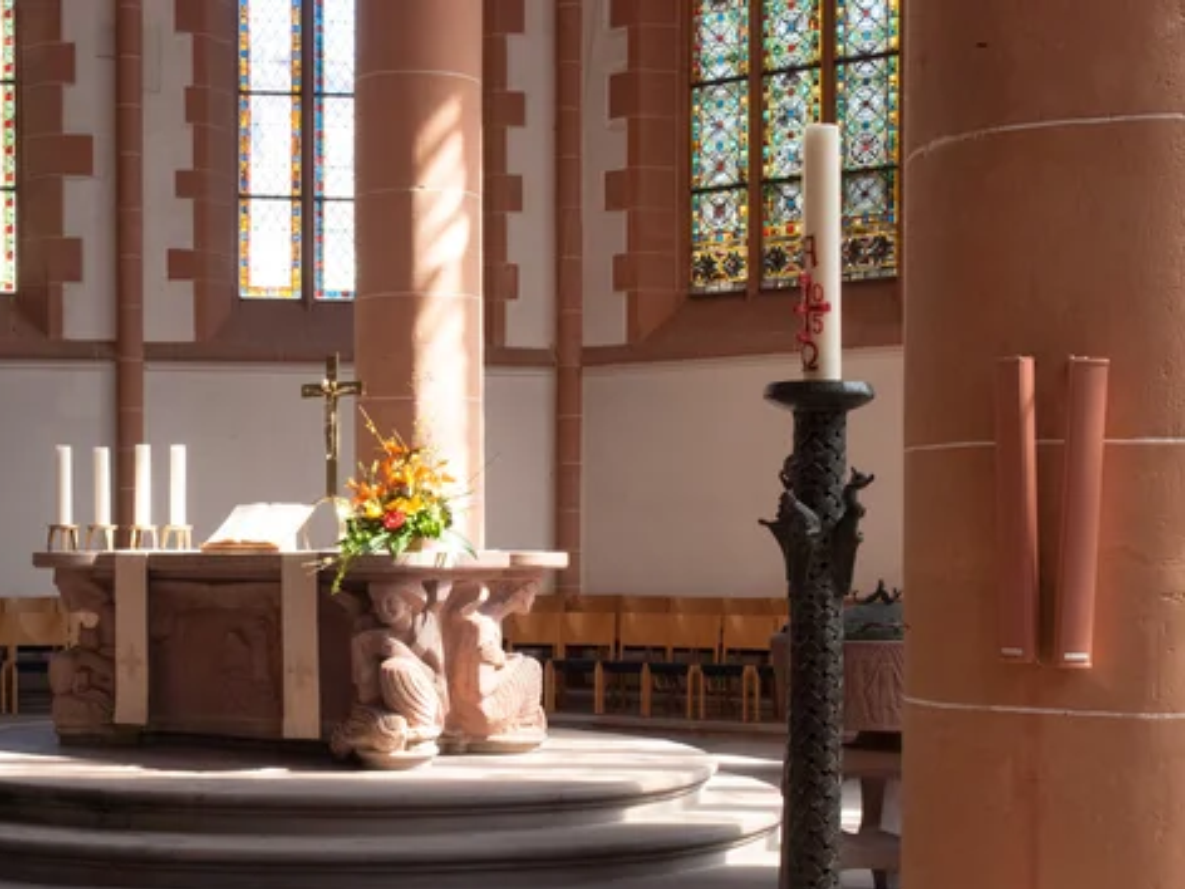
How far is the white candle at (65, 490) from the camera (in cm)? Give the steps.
Edge pixels: (64, 444), (64, 526)
Physical span ≈ 38.9 cm
Span in pixels = 526 - 444 = 82 px
Focal length ≈ 2010 px
Distance from the camera = focal length * physical span / span in pixels = 2010 * 38.9 / 82 = 953.5 cm
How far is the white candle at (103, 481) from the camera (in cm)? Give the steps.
Edge pixels: (102, 446), (102, 525)
Physical span ≈ 37.3 cm
Span in pixels = 525 - 446 = 79 px
Distance from the camera = focal length * physical span / span in pixels = 2010 * 37.3 / 79 = 949.0 cm
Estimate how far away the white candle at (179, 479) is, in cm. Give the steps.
Edge pixels: (178, 443), (178, 526)
Physical span ≈ 39.5 cm
Span in pixels = 526 - 443 = 83 px
Distance from the camera = focal length * physical span / span in pixels = 2010 * 39.5 / 83 = 956.6 cm
